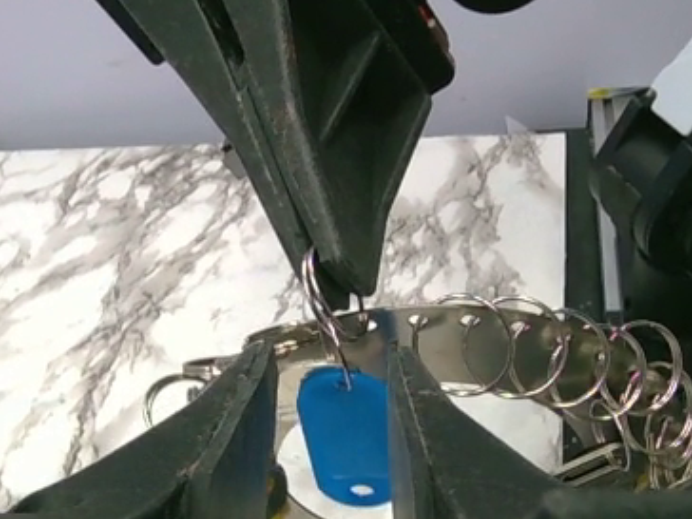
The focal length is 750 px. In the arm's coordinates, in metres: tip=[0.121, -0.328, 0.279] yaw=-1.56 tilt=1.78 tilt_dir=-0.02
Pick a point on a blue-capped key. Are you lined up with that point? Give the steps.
Blue-capped key: at (343, 440)
Where the gripper would land, going straight down: (347, 425)
Error right in the picture ≈ -0.002 m
Error up in the picture ≈ 0.001 m
Picture right, in the arm's axes = (cos(yaw), sin(yaw)) = (cos(-1.56), sin(-1.56)) = (0.011, -1.000)
Picture up, in the arm's axes = (-sin(yaw), cos(yaw)) = (1.000, 0.011)
Move = error right × picture right + error up × picture up = -0.002 × (0.011, -1.000) + 0.001 × (1.000, 0.011) = (0.001, 0.002) m
Target = tip + move = (0.121, -0.328) + (0.001, 0.002) = (0.122, -0.326) m
Distance to move = √(0.001² + 0.002²) = 0.002 m
Lined up (within 0.02 m)? 0.002 < 0.02, so yes
